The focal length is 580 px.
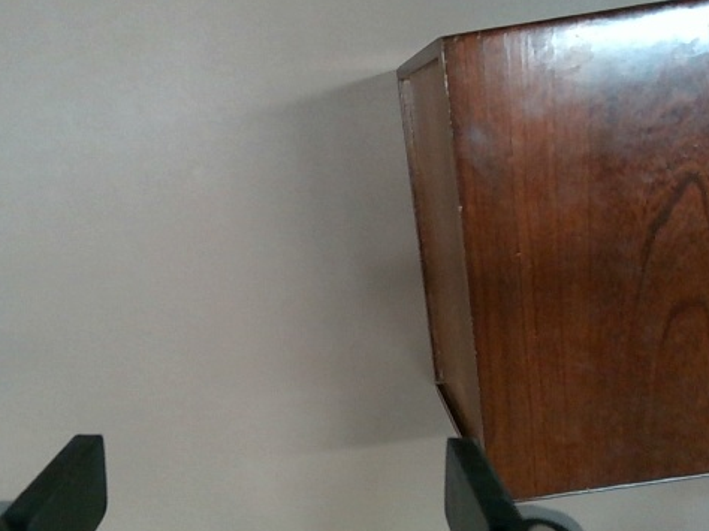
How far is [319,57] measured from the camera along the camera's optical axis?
572mm

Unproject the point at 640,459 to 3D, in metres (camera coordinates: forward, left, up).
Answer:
(0.452, -0.213, -0.145)

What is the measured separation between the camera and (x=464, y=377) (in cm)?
48.4

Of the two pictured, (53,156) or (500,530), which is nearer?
(500,530)

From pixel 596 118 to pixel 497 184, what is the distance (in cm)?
7.7

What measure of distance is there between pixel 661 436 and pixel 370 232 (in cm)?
31.4

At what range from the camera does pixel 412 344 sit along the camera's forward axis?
0.646 m

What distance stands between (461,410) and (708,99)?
0.308 m

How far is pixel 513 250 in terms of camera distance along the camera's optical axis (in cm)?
41.0

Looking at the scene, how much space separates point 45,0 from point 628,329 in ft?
1.962

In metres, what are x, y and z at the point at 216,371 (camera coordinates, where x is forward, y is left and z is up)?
(0.639, 0.154, -0.118)

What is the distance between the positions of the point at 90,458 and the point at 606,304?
1.229 ft

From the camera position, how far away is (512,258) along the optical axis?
0.411m

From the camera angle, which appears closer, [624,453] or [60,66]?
[624,453]

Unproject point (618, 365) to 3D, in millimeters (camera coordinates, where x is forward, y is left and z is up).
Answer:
(434, -190, -72)

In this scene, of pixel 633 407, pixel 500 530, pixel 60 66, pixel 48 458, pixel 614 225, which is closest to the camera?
pixel 500 530

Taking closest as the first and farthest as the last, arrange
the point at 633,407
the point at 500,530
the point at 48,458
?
the point at 500,530 < the point at 633,407 < the point at 48,458

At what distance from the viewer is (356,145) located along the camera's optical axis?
594 millimetres

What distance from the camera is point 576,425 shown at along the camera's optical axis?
1.453 ft

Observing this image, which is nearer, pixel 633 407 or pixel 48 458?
pixel 633 407

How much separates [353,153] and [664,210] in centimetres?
29.3

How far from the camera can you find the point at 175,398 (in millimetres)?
643

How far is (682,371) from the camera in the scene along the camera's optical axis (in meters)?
0.438
